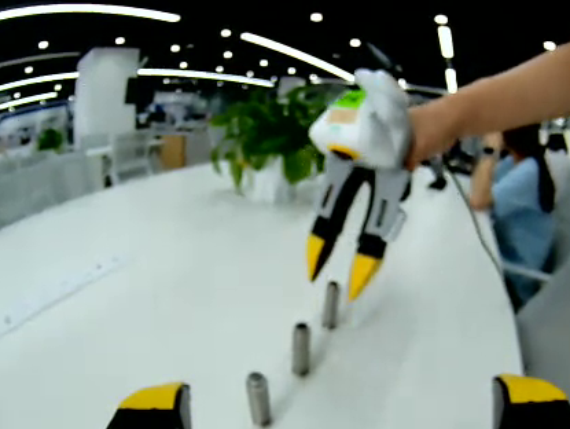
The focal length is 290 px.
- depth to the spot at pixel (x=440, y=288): 37.8 cm
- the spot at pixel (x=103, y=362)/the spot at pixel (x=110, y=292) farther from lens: the spot at pixel (x=110, y=292)
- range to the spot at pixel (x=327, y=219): 28.4 cm
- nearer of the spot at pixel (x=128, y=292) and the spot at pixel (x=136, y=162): the spot at pixel (x=128, y=292)
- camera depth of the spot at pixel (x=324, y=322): 30.3 cm
